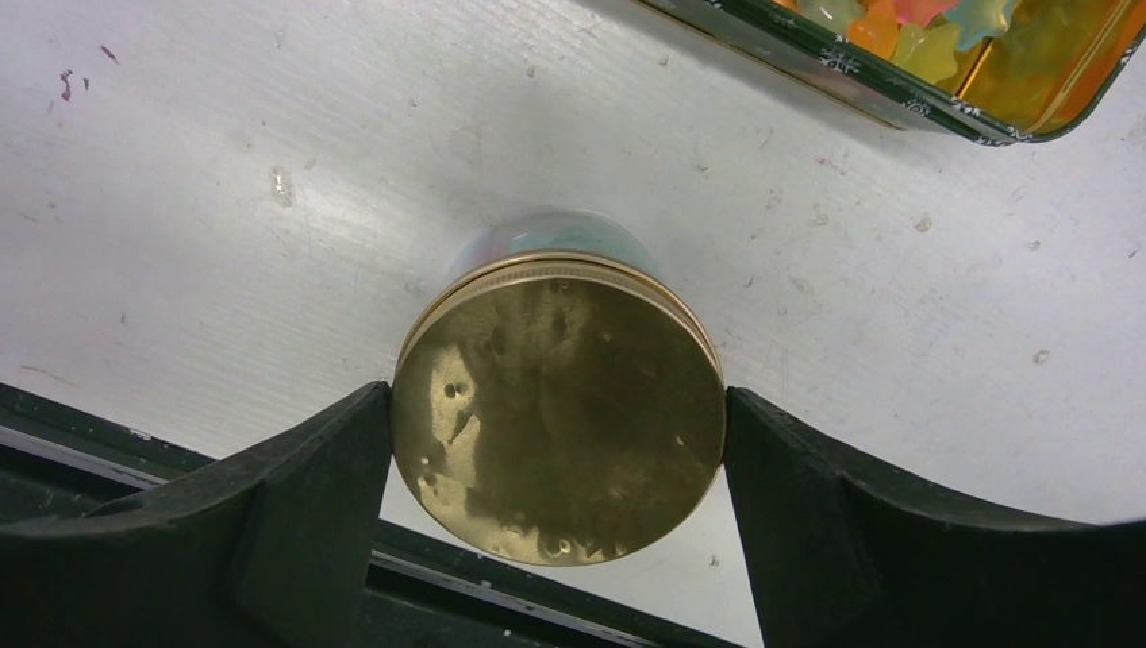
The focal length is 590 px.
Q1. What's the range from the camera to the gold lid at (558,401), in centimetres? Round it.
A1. Approximately 13 cm.

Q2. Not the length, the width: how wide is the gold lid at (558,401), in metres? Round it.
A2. The gold lid at (558,401): about 0.08 m.

